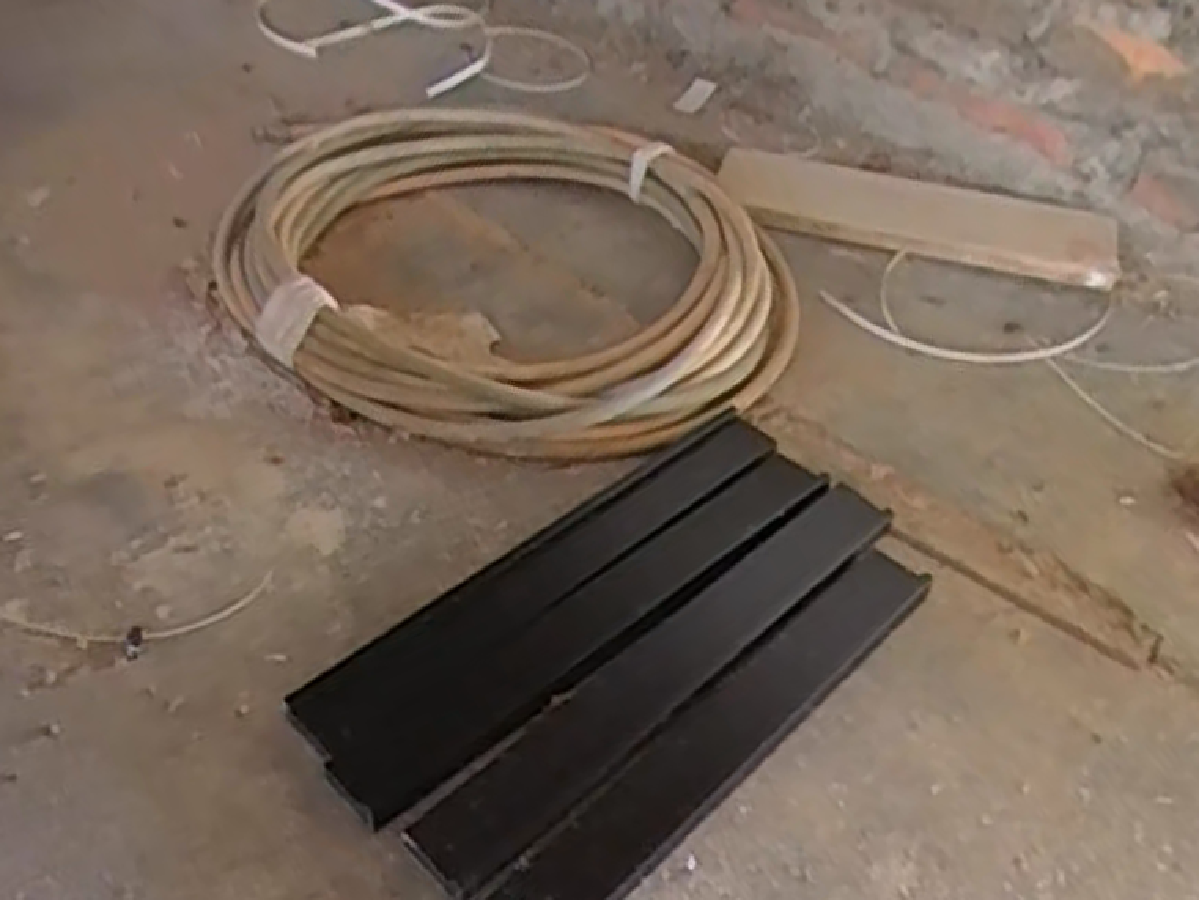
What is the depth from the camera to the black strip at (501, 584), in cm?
78.3
